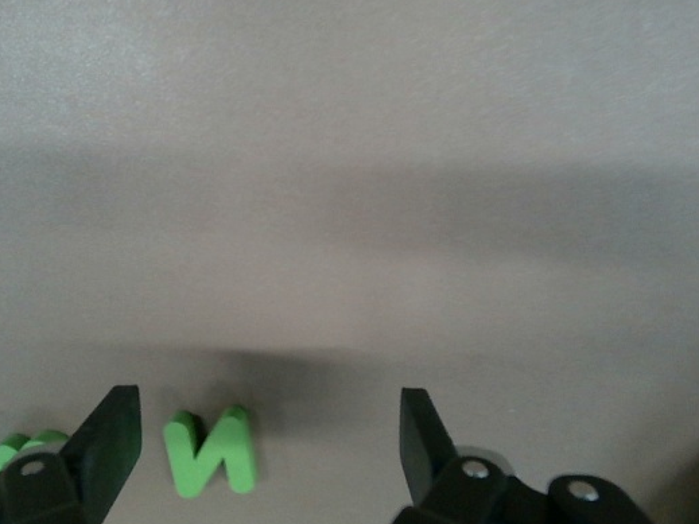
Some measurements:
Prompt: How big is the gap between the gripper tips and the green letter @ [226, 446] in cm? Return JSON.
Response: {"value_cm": 3.5}

